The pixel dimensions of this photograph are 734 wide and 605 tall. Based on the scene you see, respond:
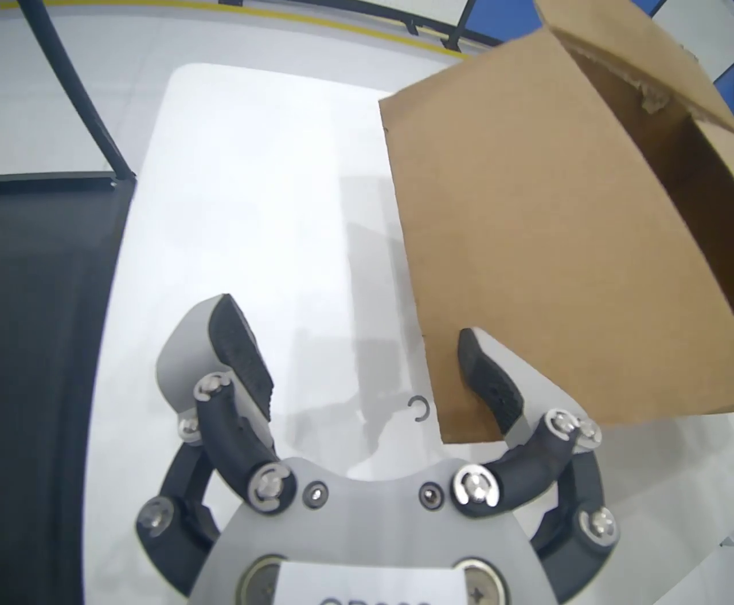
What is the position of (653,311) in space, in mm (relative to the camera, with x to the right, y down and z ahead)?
(113, 4, 104)

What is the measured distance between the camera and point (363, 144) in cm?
30.4

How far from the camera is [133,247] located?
0.655ft

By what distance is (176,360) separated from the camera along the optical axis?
0.262 ft

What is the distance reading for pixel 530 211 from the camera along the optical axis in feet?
0.429

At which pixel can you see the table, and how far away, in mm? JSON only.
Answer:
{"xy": [258, 200], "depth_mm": 244}

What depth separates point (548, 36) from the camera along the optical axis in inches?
6.22

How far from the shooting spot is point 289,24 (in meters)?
1.477

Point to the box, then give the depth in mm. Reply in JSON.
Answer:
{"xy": [543, 228], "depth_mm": 126}

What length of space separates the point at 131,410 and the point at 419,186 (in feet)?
0.739

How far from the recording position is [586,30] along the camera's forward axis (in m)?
0.176

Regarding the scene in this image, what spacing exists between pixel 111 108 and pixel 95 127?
39.78 inches

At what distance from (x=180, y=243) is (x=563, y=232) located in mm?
255

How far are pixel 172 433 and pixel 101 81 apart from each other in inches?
66.33

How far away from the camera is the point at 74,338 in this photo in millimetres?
364

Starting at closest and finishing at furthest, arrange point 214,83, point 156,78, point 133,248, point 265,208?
1. point 133,248
2. point 265,208
3. point 214,83
4. point 156,78

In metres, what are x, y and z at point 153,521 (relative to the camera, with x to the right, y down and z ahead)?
(-0.053, 0.052, 0.060)

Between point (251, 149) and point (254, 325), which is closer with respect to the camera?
point (254, 325)

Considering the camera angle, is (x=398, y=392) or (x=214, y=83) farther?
(x=214, y=83)
